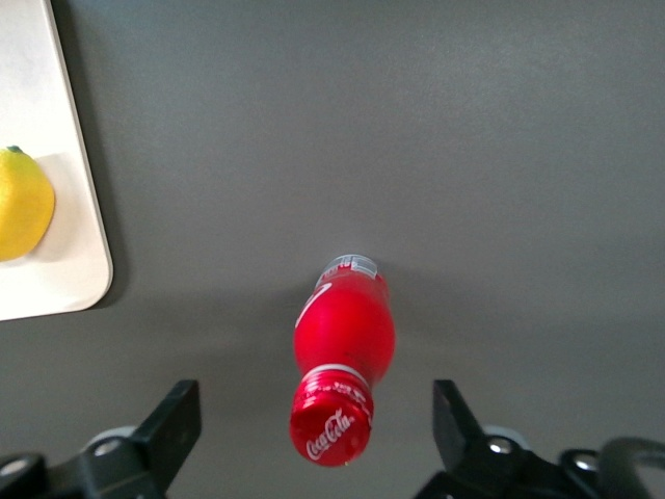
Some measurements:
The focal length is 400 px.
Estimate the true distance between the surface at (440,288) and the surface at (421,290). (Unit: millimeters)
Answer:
14 millimeters
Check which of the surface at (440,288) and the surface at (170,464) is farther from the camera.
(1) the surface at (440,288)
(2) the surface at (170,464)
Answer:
(1)
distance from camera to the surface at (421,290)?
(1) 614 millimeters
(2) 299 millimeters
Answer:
(2)
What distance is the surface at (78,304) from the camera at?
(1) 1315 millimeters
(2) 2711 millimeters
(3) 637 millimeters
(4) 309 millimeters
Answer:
(4)
